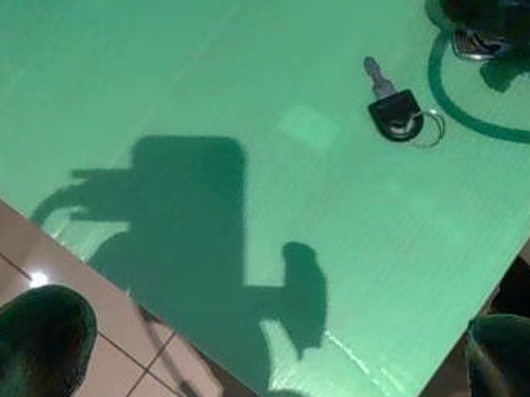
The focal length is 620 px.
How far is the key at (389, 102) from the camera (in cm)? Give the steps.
Physical size ≈ 4.1 cm
Opposite edges: (367, 57), (408, 139)
Size in the image = √((408 − 367)² + (139 − 57)²) = 92 px
Depth = focal length × physical size ÷ size in the image = 620 × 4.1 ÷ 92 = 27.6 cm
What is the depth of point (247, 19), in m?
0.268
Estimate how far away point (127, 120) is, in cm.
26.7
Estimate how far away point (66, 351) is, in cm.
9.5
